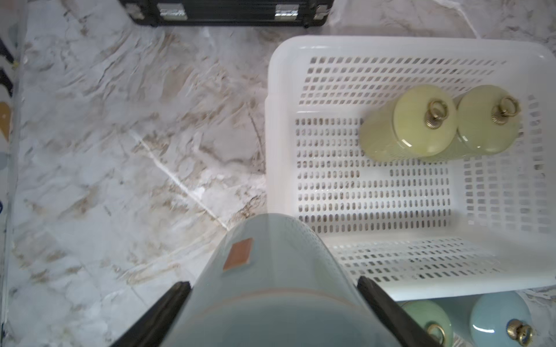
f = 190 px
(1) Checking: how far is pixel <280, 56> from my camera right now? (Unit: centimeters) Roughly is fine. Tell me briefly.
Solution: 20 cm or so.
(2) From pixel <481, 107>, how far is pixel <116, 254>? (Unit: centimeters) Roughly is fine. Tell me briefly.
Solution: ~50 cm
(3) Please tell me the depth of pixel <481, 107> as seen from the camera. (Unit: centimeters) Roughly is fine. Tell me briefly.
Solution: The depth is 22 cm.
